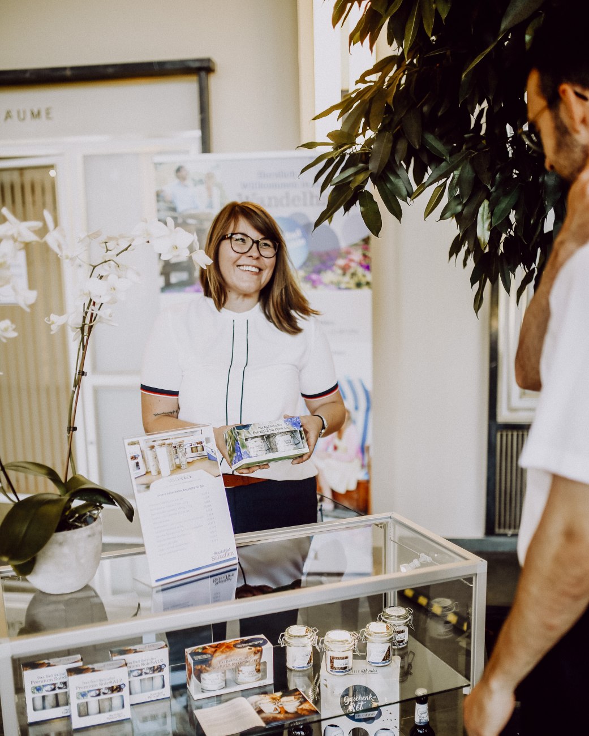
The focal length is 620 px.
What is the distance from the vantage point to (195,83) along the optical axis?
3637 millimetres

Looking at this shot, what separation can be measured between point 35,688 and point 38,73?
3525 mm

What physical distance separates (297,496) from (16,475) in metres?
3.05

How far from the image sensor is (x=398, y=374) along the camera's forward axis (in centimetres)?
363

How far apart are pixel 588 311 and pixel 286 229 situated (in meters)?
2.64

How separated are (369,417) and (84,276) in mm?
1782

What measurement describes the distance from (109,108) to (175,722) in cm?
351

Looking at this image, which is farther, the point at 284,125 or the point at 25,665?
the point at 284,125

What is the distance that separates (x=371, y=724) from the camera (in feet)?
3.96

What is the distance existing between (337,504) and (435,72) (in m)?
2.29

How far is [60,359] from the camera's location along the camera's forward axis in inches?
157

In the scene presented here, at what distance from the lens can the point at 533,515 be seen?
2.68 feet

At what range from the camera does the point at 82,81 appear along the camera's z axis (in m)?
3.65

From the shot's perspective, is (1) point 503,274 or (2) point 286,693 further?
(1) point 503,274

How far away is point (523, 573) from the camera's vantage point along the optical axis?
76 centimetres

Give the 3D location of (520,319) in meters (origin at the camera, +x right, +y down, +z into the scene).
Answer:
(1.26, -0.27, 3.44)

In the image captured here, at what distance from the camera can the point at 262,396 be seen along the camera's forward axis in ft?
5.97

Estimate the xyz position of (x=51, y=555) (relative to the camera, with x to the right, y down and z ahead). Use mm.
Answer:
(-427, 329, 1083)

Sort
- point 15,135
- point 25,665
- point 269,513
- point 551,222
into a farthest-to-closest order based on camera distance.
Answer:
point 15,135
point 551,222
point 269,513
point 25,665

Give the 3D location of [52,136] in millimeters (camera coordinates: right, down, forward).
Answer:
(-1461, -1400, 3725)

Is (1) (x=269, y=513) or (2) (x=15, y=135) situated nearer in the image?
(1) (x=269, y=513)

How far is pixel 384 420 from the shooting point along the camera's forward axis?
371cm

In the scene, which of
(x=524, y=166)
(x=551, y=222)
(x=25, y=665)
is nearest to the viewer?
(x=25, y=665)
